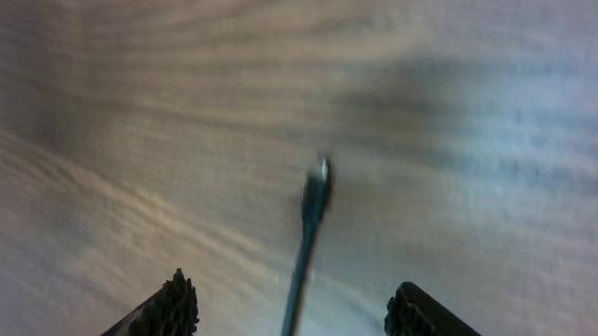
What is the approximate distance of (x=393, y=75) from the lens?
14.8 cm

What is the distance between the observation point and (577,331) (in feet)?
0.43

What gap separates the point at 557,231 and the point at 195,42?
0.607 ft

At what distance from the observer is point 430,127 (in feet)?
0.47

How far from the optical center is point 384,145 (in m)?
0.15

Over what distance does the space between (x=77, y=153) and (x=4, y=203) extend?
8.0 centimetres

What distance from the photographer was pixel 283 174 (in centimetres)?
16.7

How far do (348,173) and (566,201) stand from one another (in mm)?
86

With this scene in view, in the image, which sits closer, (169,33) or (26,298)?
(169,33)

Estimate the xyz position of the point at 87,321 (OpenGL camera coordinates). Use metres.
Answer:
(-0.137, -0.099, -0.218)

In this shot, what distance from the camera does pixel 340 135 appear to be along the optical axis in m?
0.16

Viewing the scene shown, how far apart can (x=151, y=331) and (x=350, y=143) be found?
0.11 metres

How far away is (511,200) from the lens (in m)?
0.14

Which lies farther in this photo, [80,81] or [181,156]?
[80,81]

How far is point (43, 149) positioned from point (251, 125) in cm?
15.1

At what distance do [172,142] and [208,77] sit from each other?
0.04 m

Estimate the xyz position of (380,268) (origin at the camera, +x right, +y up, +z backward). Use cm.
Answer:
(3.7, -4.6, -15.4)

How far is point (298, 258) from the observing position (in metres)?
0.17

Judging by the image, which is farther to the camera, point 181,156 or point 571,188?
point 181,156

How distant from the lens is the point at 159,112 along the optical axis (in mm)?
190

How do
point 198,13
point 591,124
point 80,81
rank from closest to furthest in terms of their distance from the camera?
point 591,124, point 198,13, point 80,81

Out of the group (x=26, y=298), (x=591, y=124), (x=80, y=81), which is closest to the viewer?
(x=591, y=124)

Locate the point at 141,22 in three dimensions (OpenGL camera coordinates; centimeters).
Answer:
(-8.7, 8.0, -19.0)
